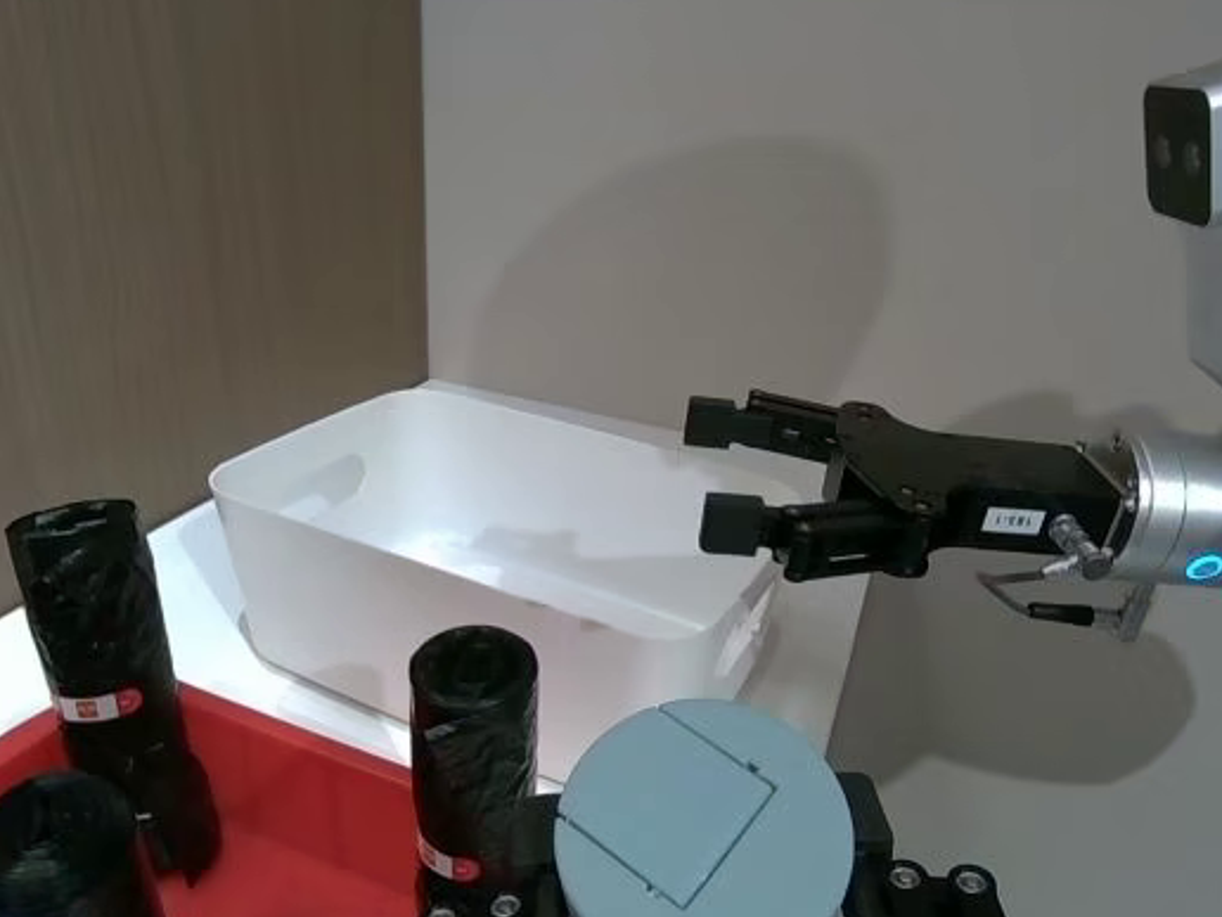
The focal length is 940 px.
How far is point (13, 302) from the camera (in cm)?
52.9
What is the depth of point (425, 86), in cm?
87.0
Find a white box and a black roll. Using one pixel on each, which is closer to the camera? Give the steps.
White box: pixel (415, 515), depth ≈ 66.8 cm
Black roll: pixel (84, 569), depth ≈ 34.3 cm
Depths: 34.3 < 66.8
Closer to the camera: black roll
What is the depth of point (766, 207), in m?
0.812
